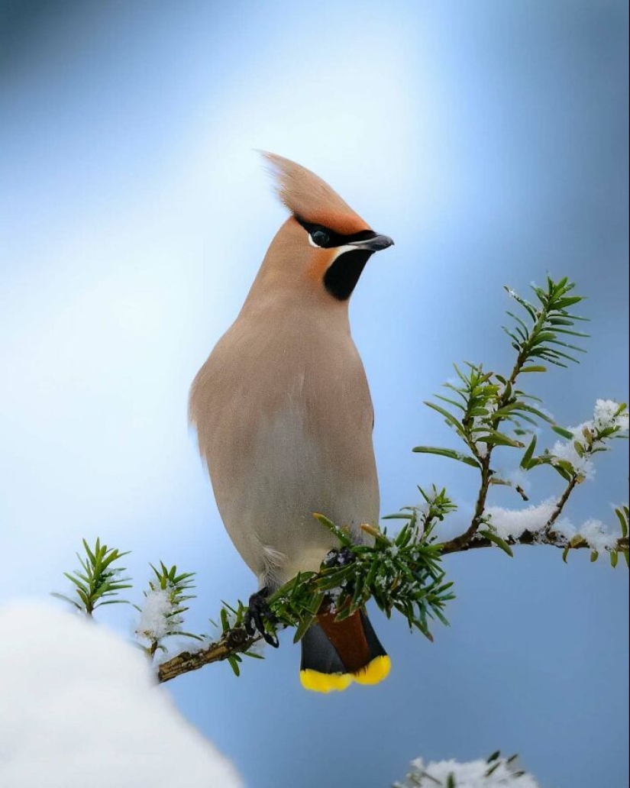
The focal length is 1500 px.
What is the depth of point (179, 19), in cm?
68.7
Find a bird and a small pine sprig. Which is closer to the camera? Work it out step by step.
Bird: pixel (298, 416), depth ≈ 53.1 cm
Small pine sprig: pixel (501, 395), depth ≈ 45.8 cm
Compare the depths: 45.8 < 53.1
Closer to the camera: small pine sprig
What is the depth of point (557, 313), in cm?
46.1
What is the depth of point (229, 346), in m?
0.55
